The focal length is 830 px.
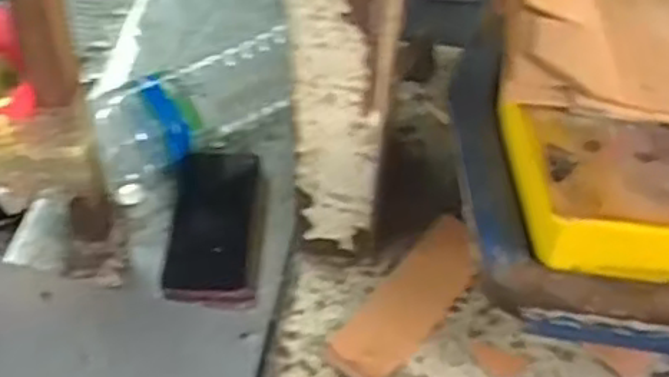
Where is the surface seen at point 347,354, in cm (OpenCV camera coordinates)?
(1.0, 12.8, 64.0)

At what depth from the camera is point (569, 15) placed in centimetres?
59.5

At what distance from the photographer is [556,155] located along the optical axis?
53.3 cm

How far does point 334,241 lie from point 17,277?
0.854 ft

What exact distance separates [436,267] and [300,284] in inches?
4.57

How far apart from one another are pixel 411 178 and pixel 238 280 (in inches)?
7.86

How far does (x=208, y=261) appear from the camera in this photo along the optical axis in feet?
2.347

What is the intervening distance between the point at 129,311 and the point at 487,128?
322 millimetres

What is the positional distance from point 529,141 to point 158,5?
574 millimetres

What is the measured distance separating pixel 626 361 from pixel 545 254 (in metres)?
0.171

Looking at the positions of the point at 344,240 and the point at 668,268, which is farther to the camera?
the point at 344,240

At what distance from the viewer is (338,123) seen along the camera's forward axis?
1.954 ft

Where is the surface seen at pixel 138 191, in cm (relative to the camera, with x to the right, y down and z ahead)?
(-18.7, 0.3, 78.7)

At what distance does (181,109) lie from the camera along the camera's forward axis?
750 millimetres

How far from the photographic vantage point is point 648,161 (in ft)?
1.752

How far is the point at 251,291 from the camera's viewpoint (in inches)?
27.65

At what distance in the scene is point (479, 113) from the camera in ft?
1.994

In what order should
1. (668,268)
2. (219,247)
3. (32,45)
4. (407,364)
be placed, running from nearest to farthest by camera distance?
(668,268) < (32,45) < (407,364) < (219,247)

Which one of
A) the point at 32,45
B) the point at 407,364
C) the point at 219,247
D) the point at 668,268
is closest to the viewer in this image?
the point at 668,268

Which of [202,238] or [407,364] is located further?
[202,238]

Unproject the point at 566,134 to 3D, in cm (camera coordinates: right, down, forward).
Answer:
(15.2, -3.6, 54.5)

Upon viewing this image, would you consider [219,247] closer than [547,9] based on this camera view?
No

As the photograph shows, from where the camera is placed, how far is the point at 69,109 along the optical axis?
24.22 inches
